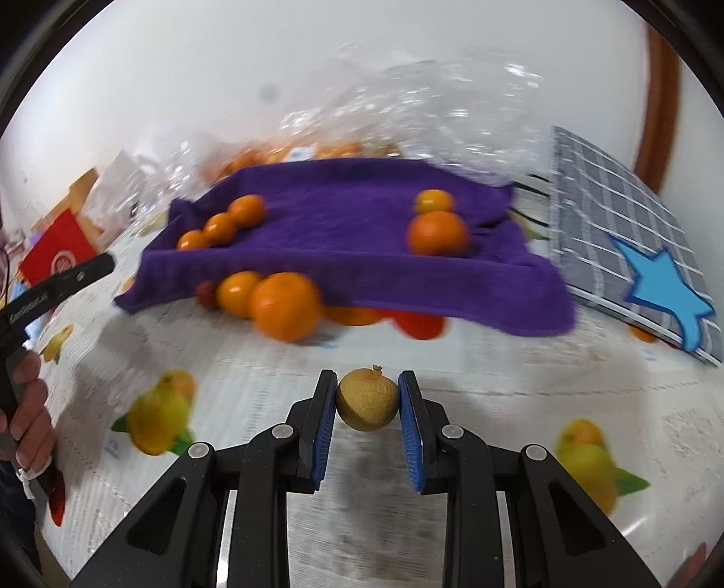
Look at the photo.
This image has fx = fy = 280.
(1) Is it the case that the spot at pixel column 320, row 221 is closer to the camera than the spot at pixel column 292, row 455?
Solution: no
(2) Roughly how much farther back than the spot at pixel column 221, row 417 is the spot at pixel column 431, row 113, in cm?
Solution: 17.3
(3) distance from camera to the spot at pixel column 399, row 206, in cm?
Solution: 27.0
(4) The spot at pixel column 362, row 335 vs the spot at pixel column 239, row 173: is the first one nearer the camera?
Solution: yes
